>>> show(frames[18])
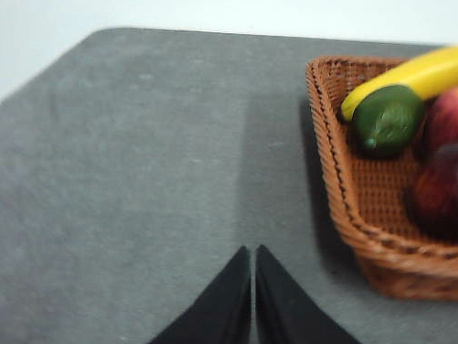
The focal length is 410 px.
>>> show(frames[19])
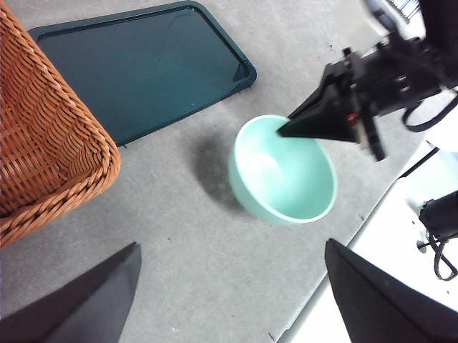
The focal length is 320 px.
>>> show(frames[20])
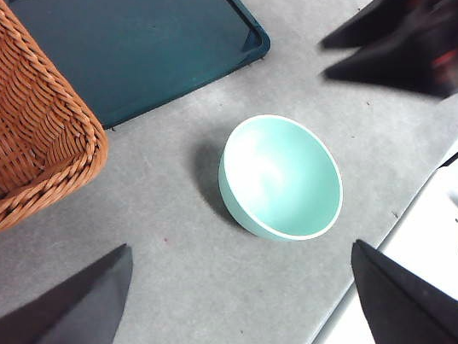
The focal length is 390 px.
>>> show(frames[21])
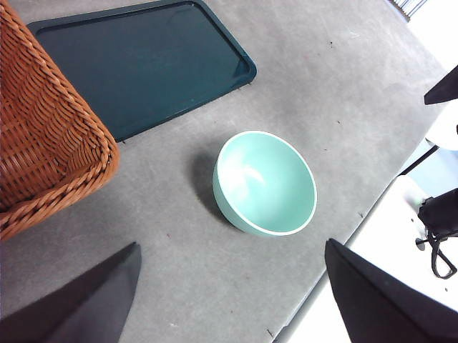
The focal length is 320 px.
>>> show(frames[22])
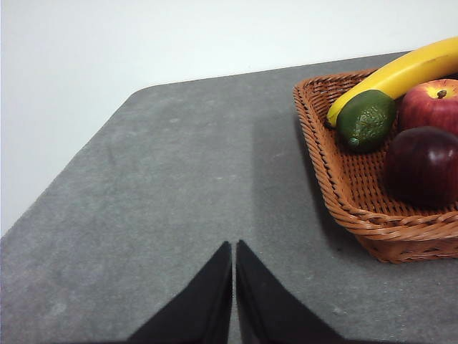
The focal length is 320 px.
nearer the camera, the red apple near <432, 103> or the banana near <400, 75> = The red apple.
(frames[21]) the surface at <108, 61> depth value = 380 mm.
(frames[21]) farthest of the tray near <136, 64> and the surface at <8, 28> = The tray near <136, 64>.
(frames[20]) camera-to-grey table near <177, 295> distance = 315 mm.
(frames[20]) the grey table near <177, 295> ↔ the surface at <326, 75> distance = 208 mm.
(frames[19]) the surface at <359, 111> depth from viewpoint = 301 mm.
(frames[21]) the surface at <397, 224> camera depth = 484 mm.
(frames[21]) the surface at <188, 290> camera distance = 311 mm.
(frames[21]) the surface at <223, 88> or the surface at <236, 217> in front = The surface at <236, 217>.
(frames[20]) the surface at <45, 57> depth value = 285 mm.
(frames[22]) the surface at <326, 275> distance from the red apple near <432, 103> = 185 mm.
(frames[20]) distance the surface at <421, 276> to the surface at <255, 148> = 236 mm.
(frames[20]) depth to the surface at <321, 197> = 369 mm.
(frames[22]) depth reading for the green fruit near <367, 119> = 328 mm.
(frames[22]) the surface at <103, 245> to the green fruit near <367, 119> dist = 287 mm.
